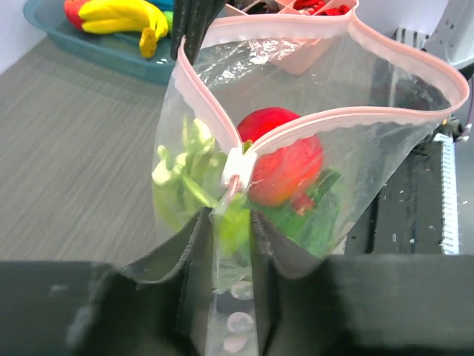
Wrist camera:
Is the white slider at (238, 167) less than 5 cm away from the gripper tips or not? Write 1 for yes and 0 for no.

1

